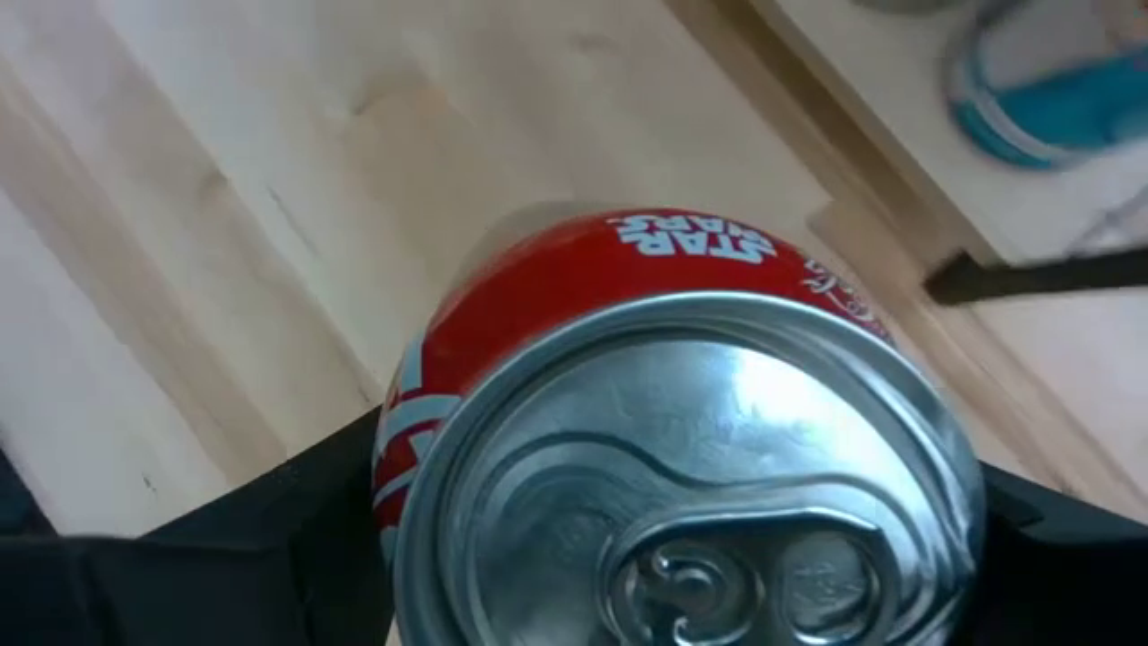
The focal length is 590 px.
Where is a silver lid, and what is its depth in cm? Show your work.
Pixel: (700, 483)
Endpoints: (423, 470), (975, 467)
Size in the image = sqrt((975 - 423)^2 + (470 - 467)^2) = 552 px
True size: about 5.1 cm
Distance = focal length * true size / size in the image = 590 * 5.1 / 552 = 5.5 cm
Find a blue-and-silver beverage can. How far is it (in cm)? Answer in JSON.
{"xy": [1050, 61], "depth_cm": 13.4}
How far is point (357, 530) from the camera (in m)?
0.072
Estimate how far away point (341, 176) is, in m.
0.232
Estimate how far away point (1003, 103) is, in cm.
15.0
